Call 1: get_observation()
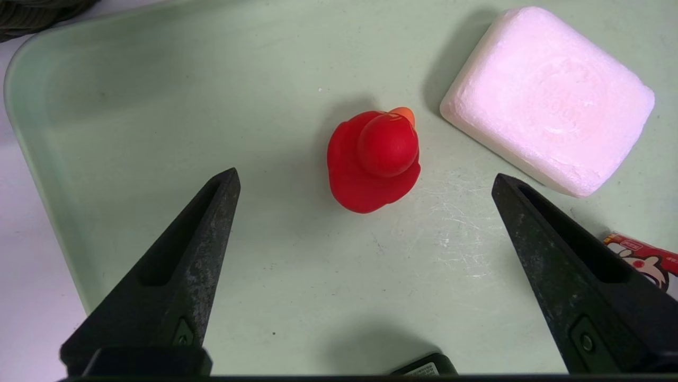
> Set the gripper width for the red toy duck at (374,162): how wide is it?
Around 4.3 centimetres across.
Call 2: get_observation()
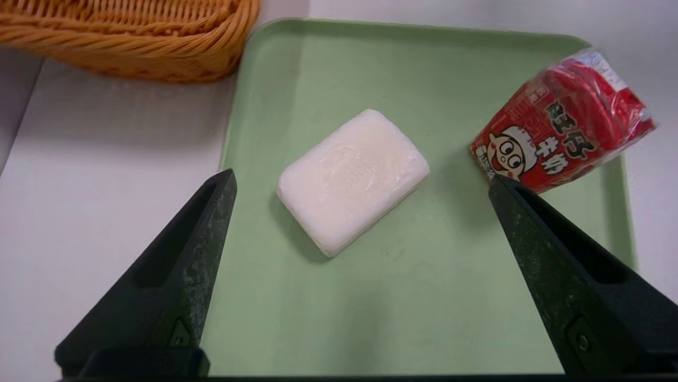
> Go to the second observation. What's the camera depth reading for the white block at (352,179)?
The depth is 20.9 centimetres.
